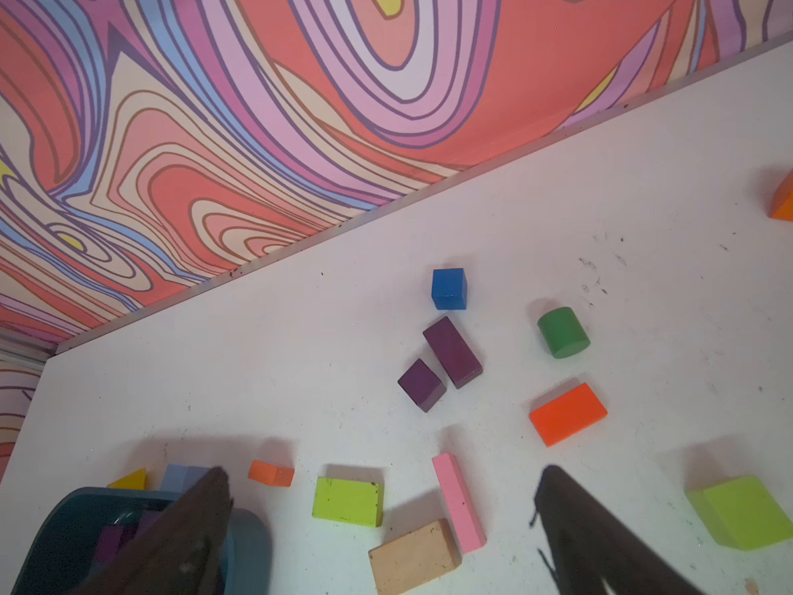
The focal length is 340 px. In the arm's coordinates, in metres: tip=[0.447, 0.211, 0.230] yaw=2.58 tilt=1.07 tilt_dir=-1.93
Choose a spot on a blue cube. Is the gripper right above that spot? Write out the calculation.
Blue cube: pixel (447, 278)
Where the gripper would land: (480, 511)
Offset right in the picture ≈ -0.001 m
Offset up in the picture ≈ 0.186 m
Picture right, in the arm's axes = (cos(yaw), sin(yaw)) = (cos(2.58), sin(2.58)) = (-0.846, 0.533)
Picture up, in the arm's axes = (-sin(yaw), cos(yaw)) = (-0.533, -0.846)
Move = offset right × picture right + offset up × picture up = -0.001 × (-0.846, 0.533) + 0.186 × (-0.533, -0.846) = (-0.098, -0.158) m
New position = tip + move = (0.447, 0.211) + (-0.098, -0.158) = (0.349, 0.053) m
Length of the move = √((-0.098)² + (-0.158)²) = 0.186 m
Lined up (within 0.02 m)? 0.186 ≥ 0.02, so no
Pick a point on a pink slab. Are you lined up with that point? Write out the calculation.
Pink slab: pixel (471, 535)
Where the gripper would land: (480, 511)
Offset right in the picture ≈ -0.005 m
Offset up in the picture ≈ -0.014 m
Picture right, in the arm's axes = (cos(yaw), sin(yaw)) = (cos(2.58), sin(2.58)) = (-0.846, 0.533)
Picture up, in the arm's axes = (-sin(yaw), cos(yaw)) = (-0.533, -0.846)
Move = offset right × picture right + offset up × picture up = -0.005 × (-0.846, 0.533) + (-0.014) × (-0.533, -0.846) = (0.012, 0.009) m
New position = tip + move = (0.447, 0.211) + (0.012, 0.009) = (0.459, 0.220) m
Length of the move = √(0.012² + 0.009²) = 0.015 m
Lined up (within 0.02 m)? 0.015 < 0.02, so yes
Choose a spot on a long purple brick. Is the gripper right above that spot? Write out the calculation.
Long purple brick: pixel (461, 364)
Where the gripper would land: (480, 511)
Offset right in the picture ≈ 0.001 m
Offset up in the picture ≈ 0.108 m
Picture right, in the arm's axes = (cos(yaw), sin(yaw)) = (cos(2.58), sin(2.58)) = (-0.846, 0.533)
Picture up, in the arm's axes = (-sin(yaw), cos(yaw)) = (-0.533, -0.846)
Move = offset right × picture right + offset up × picture up = 0.001 × (-0.846, 0.533) + 0.108 × (-0.533, -0.846) = (-0.058, -0.091) m
New position = tip + move = (0.447, 0.211) + (-0.058, -0.091) = (0.389, 0.120) m
Length of the move = √((-0.058)² + (-0.091)²) = 0.108 m
Lined up (within 0.02 m)? 0.108 ≥ 0.02, so no
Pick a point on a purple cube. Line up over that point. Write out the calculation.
Purple cube: pixel (424, 387)
Where the gripper would land: (480, 511)
Offset right in the picture ≈ -0.033 m
Offset up in the picture ≈ 0.088 m
Picture right, in the arm's axes = (cos(yaw), sin(yaw)) = (cos(2.58), sin(2.58)) = (-0.846, 0.533)
Picture up, in the arm's axes = (-sin(yaw), cos(yaw)) = (-0.533, -0.846)
Move = offset right × picture right + offset up × picture up = -0.033 × (-0.846, 0.533) + 0.088 × (-0.533, -0.846) = (-0.019, -0.092) m
New position = tip + move = (0.447, 0.211) + (-0.019, -0.092) = (0.428, 0.119) m
Length of the move = √((-0.019)² + (-0.092)²) = 0.094 m
Lined up already (within 0.02 m)? 0.094 ≥ 0.02, so no
